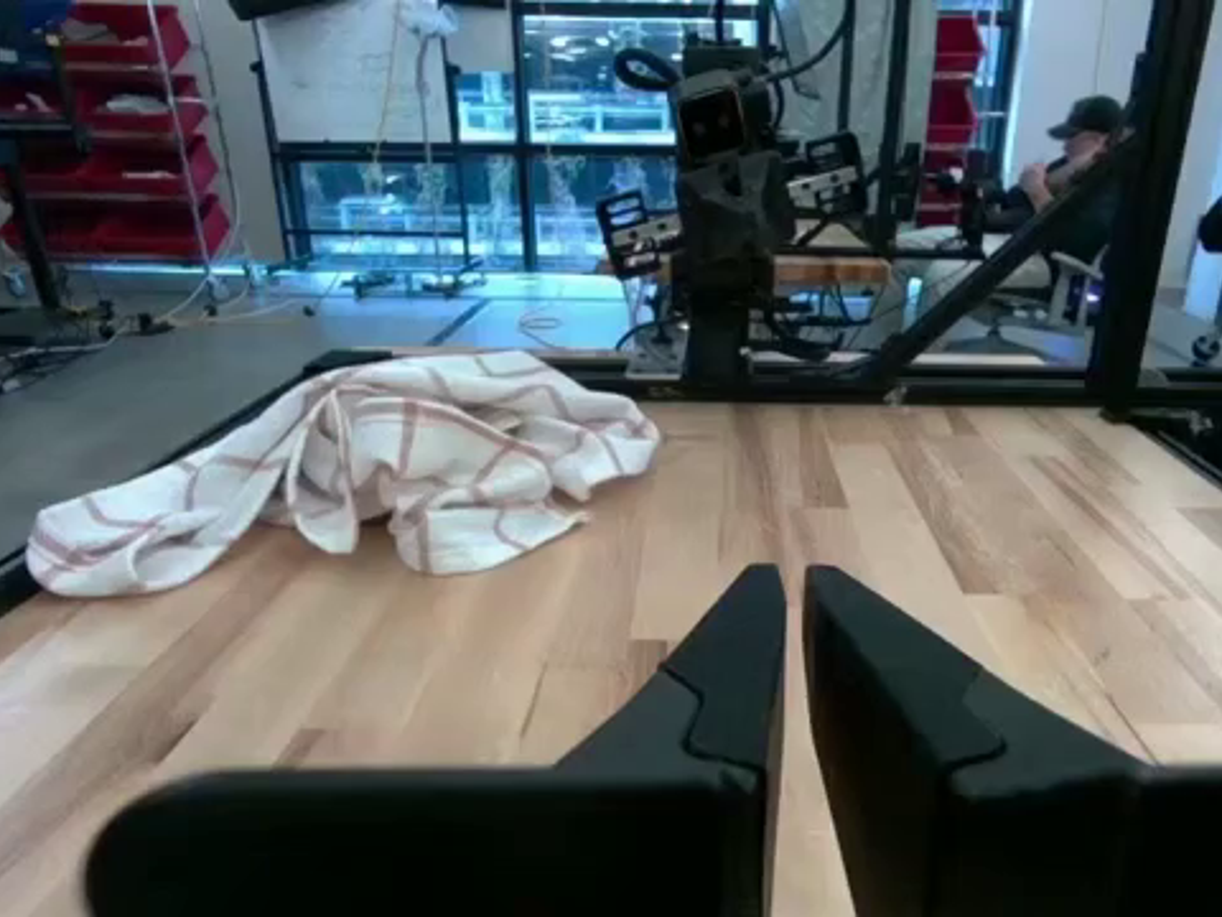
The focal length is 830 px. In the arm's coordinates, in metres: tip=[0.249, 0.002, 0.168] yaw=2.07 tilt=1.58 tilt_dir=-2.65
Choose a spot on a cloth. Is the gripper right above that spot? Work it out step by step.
Cloth: pixel (426, 441)
Where the gripper would land: below the image
Gap right in the image ≈ -0.191 m
Gap up in the image ≈ 0.381 m
Image right, in the arm's axes = (cos(yaw), sin(yaw)) = (cos(2.07), sin(2.07)) = (-0.479, 0.878)
Image up, in the arm's axes = (-sin(yaw), cos(yaw)) = (-0.878, -0.479)
Move = gap right × image right + gap up × image up = -0.191 × (-0.479, 0.878) + 0.381 × (-0.878, -0.479) = (-0.243, -0.350) m
Target = tip + move = (0.249, 0.002) + (-0.243, -0.350) = (0.006, -0.348) m
Distance to move = √((-0.243)² + (-0.350)²) = 0.426 m
Lined up (within 0.02 m)? 0.426 ≥ 0.02, so no
